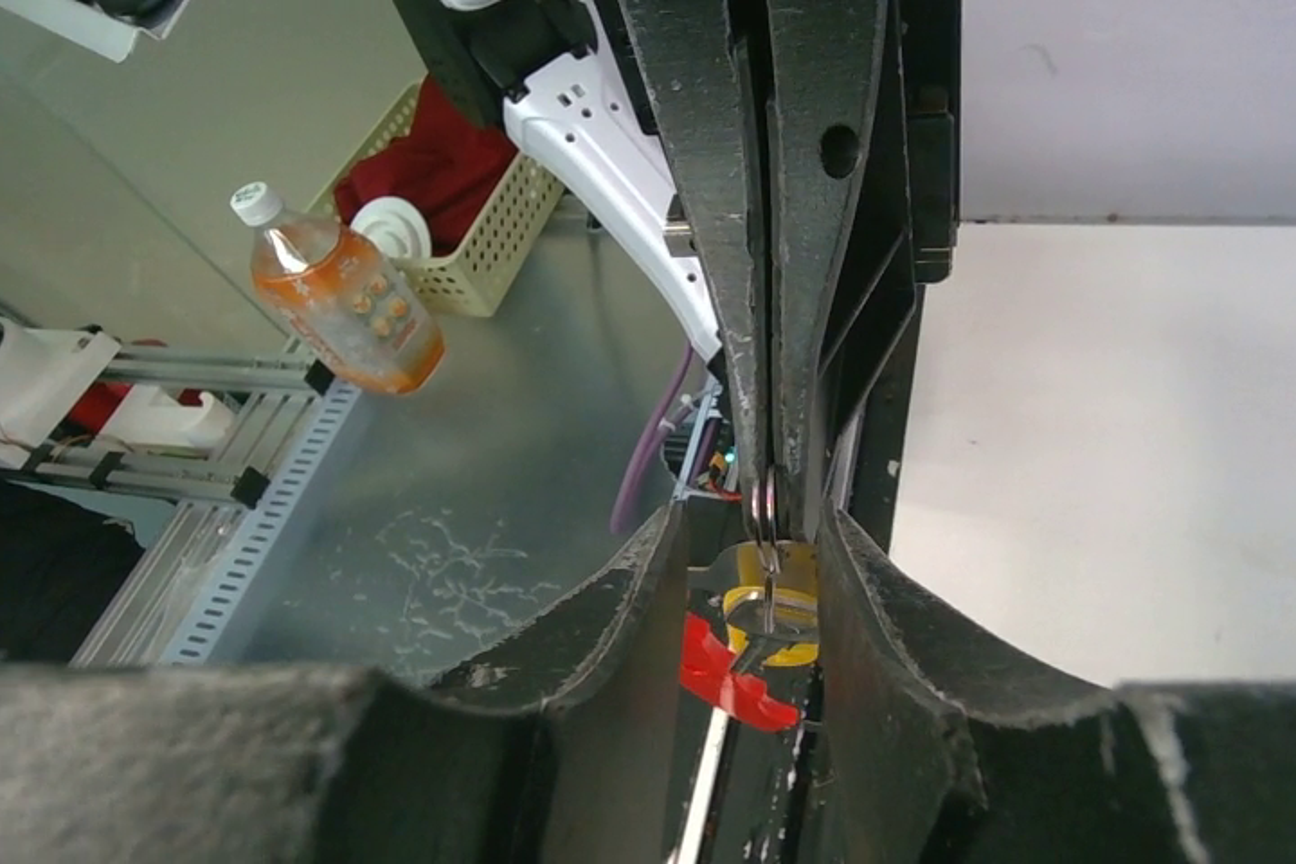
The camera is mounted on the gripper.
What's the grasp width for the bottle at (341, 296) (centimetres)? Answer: Close to 9.0 centimetres.
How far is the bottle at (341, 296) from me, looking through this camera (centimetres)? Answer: That's 60.1 centimetres.
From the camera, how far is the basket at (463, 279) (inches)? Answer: Looks like 27.1 inches.
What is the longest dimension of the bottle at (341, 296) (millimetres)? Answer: About 200 millimetres, I think.
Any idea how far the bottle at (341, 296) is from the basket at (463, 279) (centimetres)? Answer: Somewhere around 11.1 centimetres.
